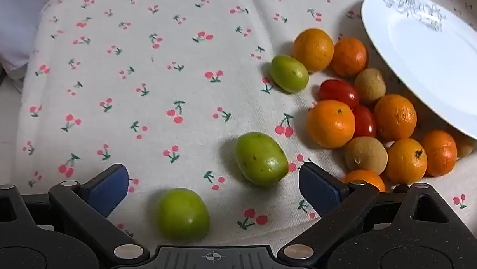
Measured across, the green fruit at (260,157) comes to 0.027 m.
In this photo, of the white plate and the green fruit at (260,157), the one closer to the camera is the green fruit.
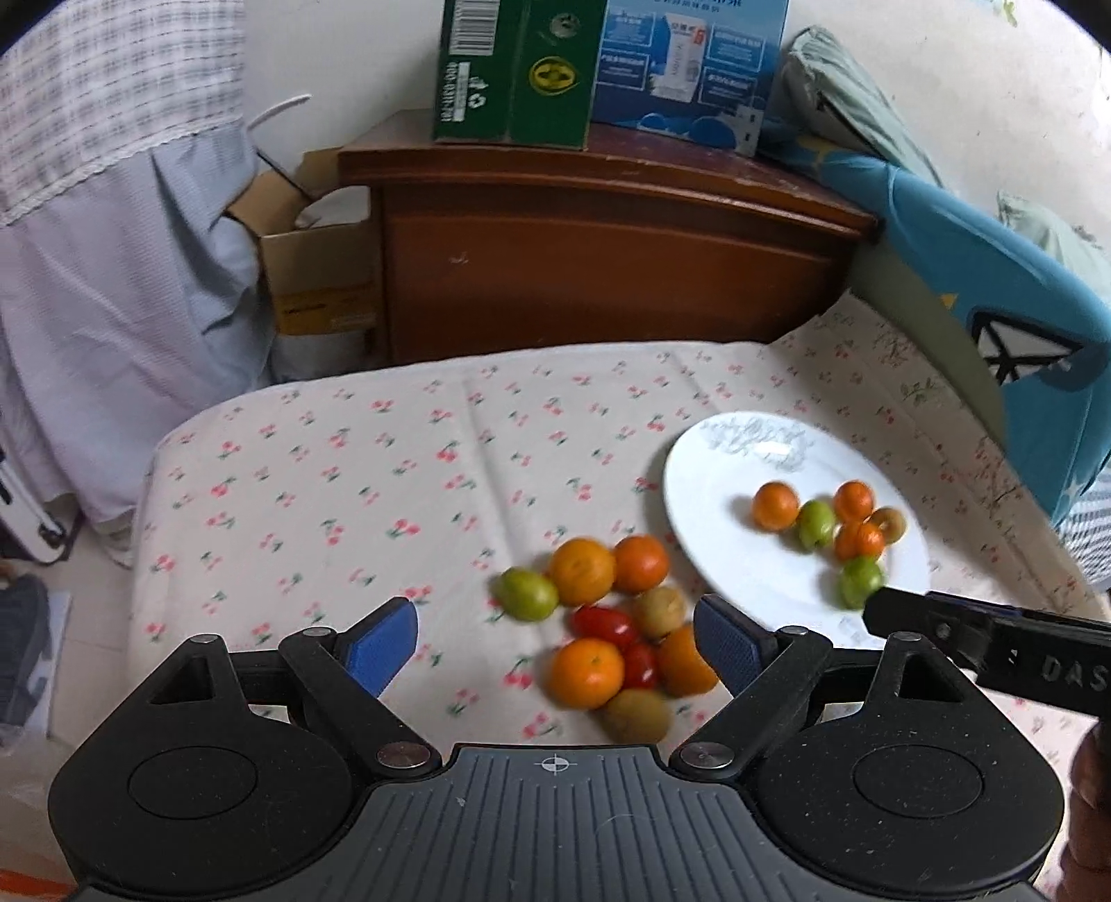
In this photo, of the green fruit at (526,596) and the white plate, the one closer to the camera is the green fruit.
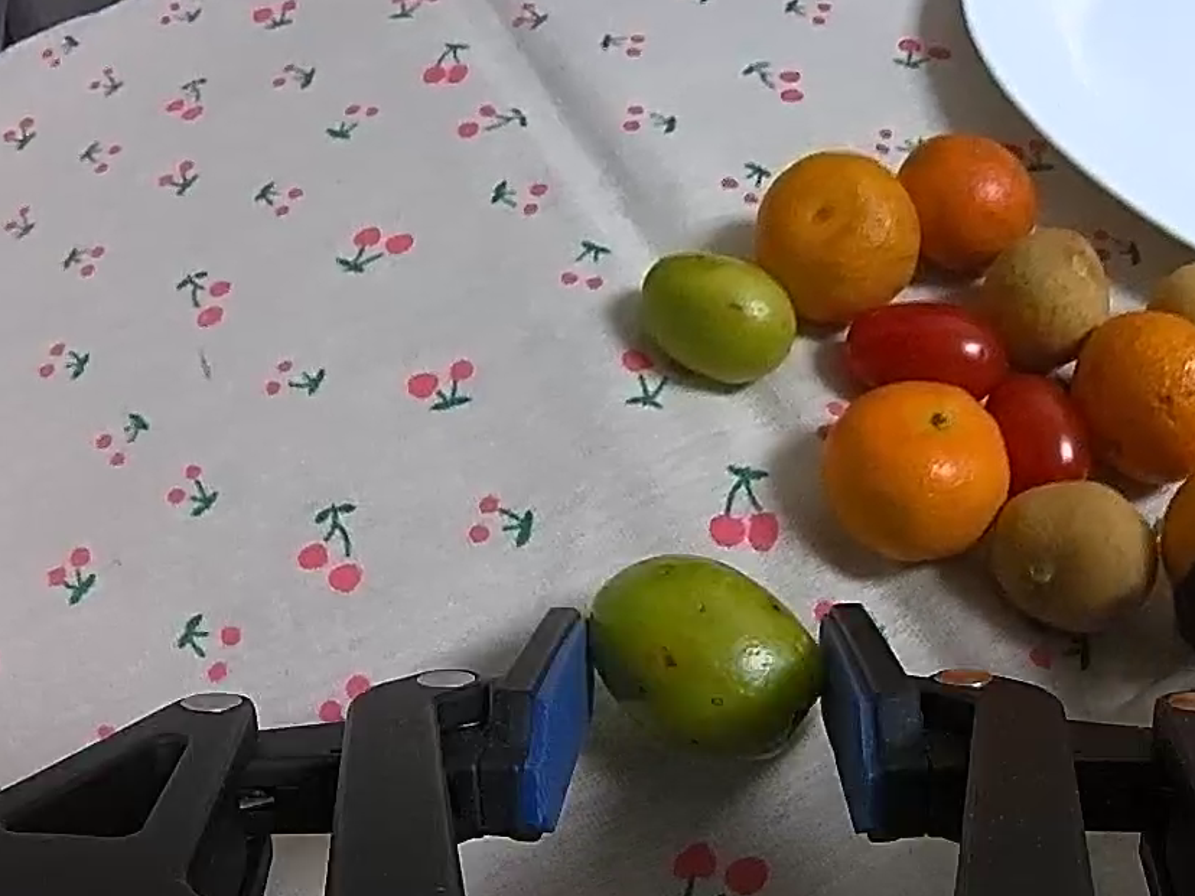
In this photo, of the green fruit at (692,642) and the white plate, the one closer to the camera is the green fruit.
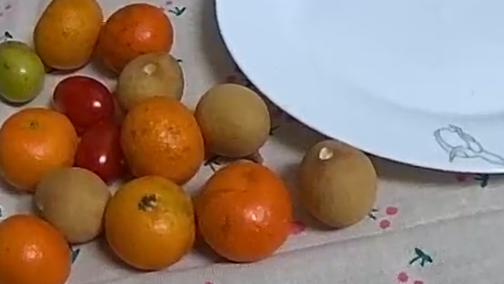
In this photo, of the white plate and the orange at (151,214), the one closer to the camera is the orange.
